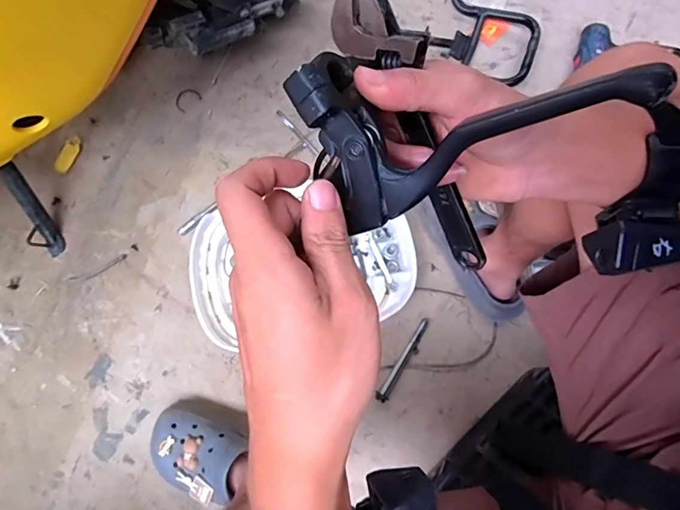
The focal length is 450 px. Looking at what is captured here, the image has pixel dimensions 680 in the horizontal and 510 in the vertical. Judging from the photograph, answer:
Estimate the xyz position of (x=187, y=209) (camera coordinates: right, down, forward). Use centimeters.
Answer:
(-27.0, -8.1, 78.6)

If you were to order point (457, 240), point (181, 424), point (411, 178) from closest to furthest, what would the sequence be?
1. point (411, 178)
2. point (457, 240)
3. point (181, 424)

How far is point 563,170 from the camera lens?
261mm

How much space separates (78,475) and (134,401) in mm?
126

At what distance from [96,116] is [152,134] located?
12.2cm

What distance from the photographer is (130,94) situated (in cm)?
85.5

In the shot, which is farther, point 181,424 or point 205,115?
point 205,115

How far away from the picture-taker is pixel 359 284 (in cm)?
19.2

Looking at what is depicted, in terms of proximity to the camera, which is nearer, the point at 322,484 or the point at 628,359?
the point at 322,484

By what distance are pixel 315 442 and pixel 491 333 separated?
1.953 ft

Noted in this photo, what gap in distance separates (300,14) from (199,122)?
305 millimetres

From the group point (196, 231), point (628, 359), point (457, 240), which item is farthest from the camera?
point (196, 231)

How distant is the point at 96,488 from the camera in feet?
2.168

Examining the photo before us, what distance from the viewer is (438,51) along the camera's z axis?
33.47 inches

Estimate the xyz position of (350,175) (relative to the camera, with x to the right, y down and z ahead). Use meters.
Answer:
(0.005, -0.040, 0.224)

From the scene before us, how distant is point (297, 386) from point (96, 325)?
2.227 ft

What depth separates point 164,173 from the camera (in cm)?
81.1

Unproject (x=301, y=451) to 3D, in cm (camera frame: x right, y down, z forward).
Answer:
(-1.5, 7.9, 17.8)

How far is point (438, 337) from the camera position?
2.371ft

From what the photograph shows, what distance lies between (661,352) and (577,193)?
0.531 ft

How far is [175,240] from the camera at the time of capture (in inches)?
30.45

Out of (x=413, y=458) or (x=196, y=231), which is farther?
(x=196, y=231)

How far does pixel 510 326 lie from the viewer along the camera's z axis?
2.351 feet
